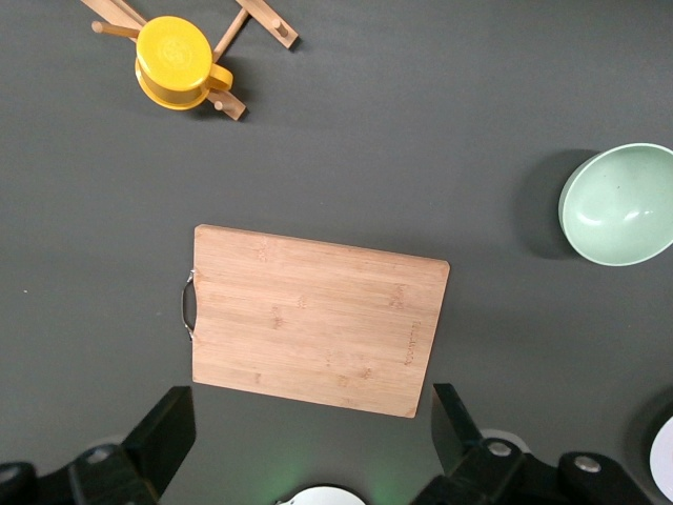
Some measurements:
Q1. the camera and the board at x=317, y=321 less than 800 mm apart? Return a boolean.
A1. true

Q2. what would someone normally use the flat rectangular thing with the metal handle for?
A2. it's normally used for chopping and slicing food on.

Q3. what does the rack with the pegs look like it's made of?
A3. light-coloured wood

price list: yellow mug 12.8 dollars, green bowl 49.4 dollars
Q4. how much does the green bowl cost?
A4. 49.4 dollars

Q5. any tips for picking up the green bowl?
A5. grip the rim gently and keep it level

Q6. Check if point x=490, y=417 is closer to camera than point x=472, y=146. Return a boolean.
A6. false

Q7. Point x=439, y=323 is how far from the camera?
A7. 552 mm

